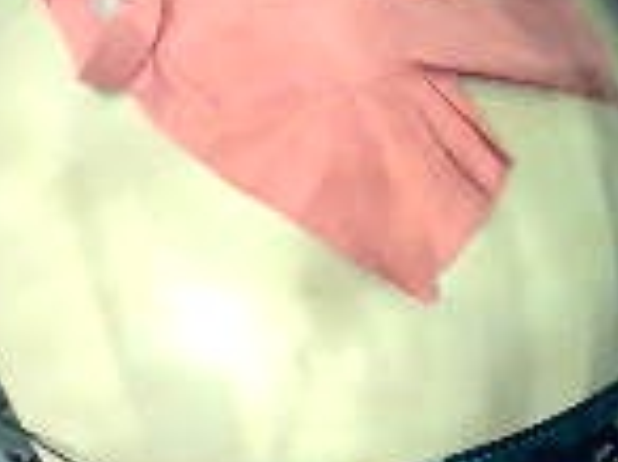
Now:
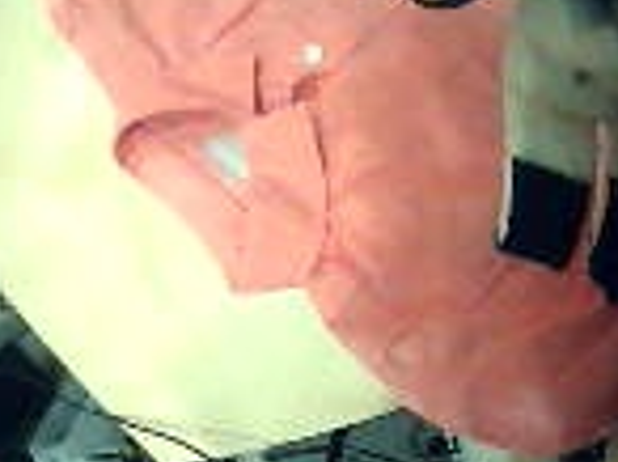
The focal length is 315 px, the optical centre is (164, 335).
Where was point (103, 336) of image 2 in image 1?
[37, 347]
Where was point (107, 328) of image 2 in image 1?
[44, 340]
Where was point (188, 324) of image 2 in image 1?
[124, 359]
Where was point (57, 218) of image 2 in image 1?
[31, 218]
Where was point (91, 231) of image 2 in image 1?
[60, 242]
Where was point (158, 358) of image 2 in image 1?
[85, 383]
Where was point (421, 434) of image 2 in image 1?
out of view
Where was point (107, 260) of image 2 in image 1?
[66, 275]
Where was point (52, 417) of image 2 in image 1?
out of view
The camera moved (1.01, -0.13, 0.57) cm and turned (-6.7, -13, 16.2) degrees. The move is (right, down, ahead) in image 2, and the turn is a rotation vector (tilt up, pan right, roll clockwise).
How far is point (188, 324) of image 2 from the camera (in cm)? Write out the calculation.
Same point in image 1: (124, 359)
Lens distortion: small
Without the rotation = (124, 359) rotated by (6.7, 13, -16.2) degrees = (198, 323)
Parallax in x = 198 − 188 = 10 px
Pixels from centre = 198 − 164 = 34 px
Depth = (focal length × move right − pixels from centre × move ahead) ÷ parallax = (315 × 1.01 − 34 × 0.57) ÷ 10 = (318.15 − 19.38) ÷ 10 = 298.77 ÷ 10 = 29.9 cm
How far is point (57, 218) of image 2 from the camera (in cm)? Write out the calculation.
Same point in image 1: (31, 218)
Lens distortion: too large to triangulate
Estimated depth ≈ 30.9 cm
